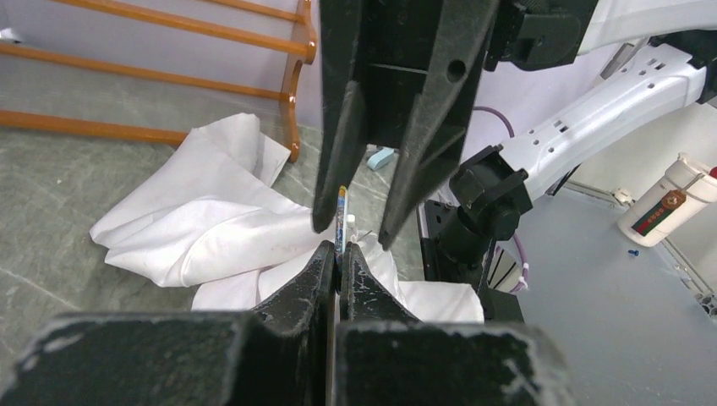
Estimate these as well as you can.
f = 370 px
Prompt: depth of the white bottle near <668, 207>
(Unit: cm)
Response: Its depth is about 63.0 centimeters.

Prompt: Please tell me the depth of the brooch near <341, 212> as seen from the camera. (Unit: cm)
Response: I'd say 14.0 centimeters.

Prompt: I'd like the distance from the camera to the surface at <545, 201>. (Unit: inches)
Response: It's about 27.9 inches away.

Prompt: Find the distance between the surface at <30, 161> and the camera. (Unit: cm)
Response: 40.4 centimeters from the camera.

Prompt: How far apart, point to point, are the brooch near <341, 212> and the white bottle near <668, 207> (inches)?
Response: It comes to 29.0 inches.

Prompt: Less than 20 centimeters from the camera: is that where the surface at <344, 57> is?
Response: yes

